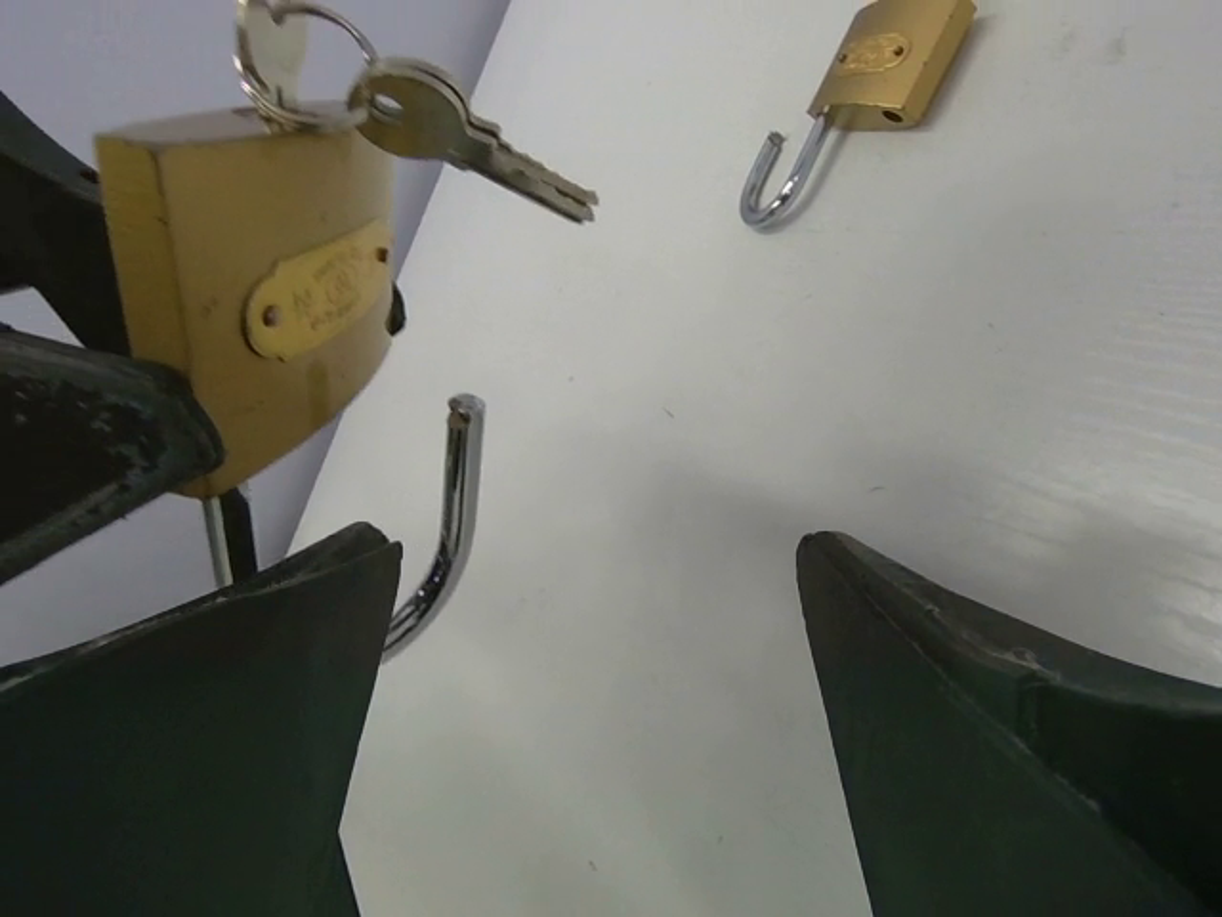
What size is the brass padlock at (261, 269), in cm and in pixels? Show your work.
Actual span ≈ 5.0 cm
Opposite edges: (234, 111), (293, 446)
Span in pixels = √((293 − 234)² + (446 − 111)²) = 340 px
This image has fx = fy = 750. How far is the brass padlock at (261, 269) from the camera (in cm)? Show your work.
Depth = focal length × actual span / span in pixels = 750 × 5.0 / 340 = 11.0 cm
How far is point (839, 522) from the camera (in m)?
0.222
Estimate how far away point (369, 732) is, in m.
0.445
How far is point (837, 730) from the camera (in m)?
0.128
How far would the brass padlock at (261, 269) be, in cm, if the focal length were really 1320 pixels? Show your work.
Depth = focal length × actual span / span in pixels = 1320 × 5.0 / 340 = 19.4 cm
